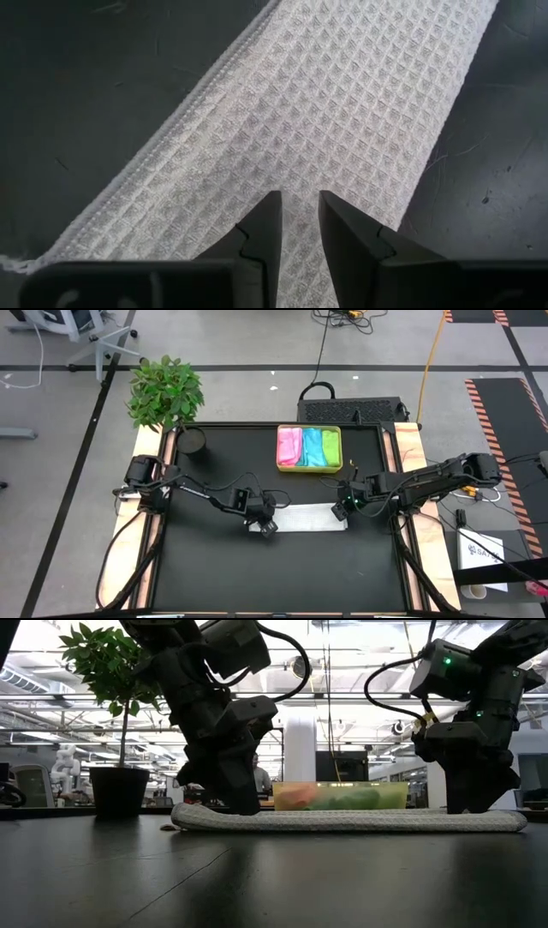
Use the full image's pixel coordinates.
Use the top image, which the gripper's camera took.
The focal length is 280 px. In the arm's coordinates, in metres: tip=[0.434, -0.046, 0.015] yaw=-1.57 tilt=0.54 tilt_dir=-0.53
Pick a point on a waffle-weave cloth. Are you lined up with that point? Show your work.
Waffle-weave cloth: at (326, 111)
Where the gripper would land: (296, 203)
Offset right in the image ~ 0.012 m
Offset up in the image ~ 0.039 m
Image right, in the arm's axes = (cos(yaw), sin(yaw)) = (cos(-1.57), sin(-1.57)) = (0.001, -1.000)
Image up, in the arm's axes = (-sin(yaw), cos(yaw)) = (1.000, 0.001)
Move = offset right * image right + offset up * image up = 0.012 * (0.001, -1.000) + 0.039 * (1.000, 0.001) = (0.039, -0.012) m
Target = tip + move = (0.434, -0.046) + (0.039, -0.012) = (0.473, -0.058) m
Distance to move = sqrt(0.039**2 + (-0.012)**2) = 0.041 m
Lined up (within 0.02 m)? 0.041 >= 0.02, so no
